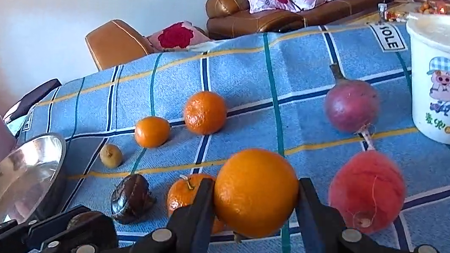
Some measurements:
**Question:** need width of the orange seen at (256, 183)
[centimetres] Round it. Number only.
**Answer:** 4

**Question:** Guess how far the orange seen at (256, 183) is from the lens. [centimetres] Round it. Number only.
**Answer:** 10

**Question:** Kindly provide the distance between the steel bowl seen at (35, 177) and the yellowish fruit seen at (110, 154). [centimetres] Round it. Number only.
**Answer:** 17

